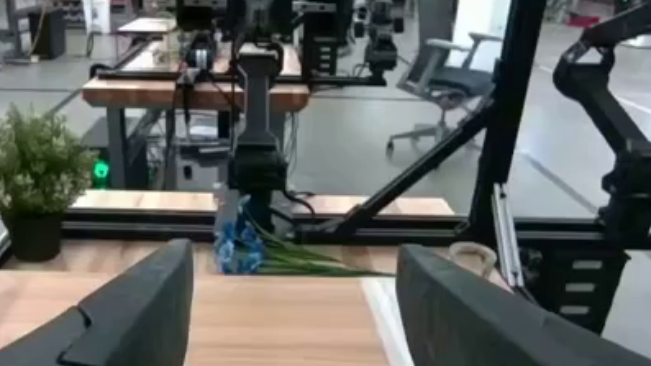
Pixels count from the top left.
> Which has the larger distance to the camera, the spot at pixel column 318, row 268 or the spot at pixel column 600, row 329?
The spot at pixel column 600, row 329, I'd say.
> Need depth of the spot at pixel column 389, row 140 from the camera. A rough figure will do.
Maybe 352cm.
> Quick one: depth of the spot at pixel column 48, row 255? A rough figure will do.
Its depth is about 73cm.
> Need the farther of the spot at pixel column 102, row 128 and the spot at pixel column 74, row 301 from the camera.
That would be the spot at pixel column 102, row 128.
> Tell me how far into the scene the spot at pixel column 327, row 258 sits, measured from the camera. A rough figure will do.
The spot at pixel column 327, row 258 sits about 79cm away.
> What is the direct line distance between the spot at pixel column 389, row 140 and the spot at pixel column 74, row 301? A rough figure will do.
~317cm
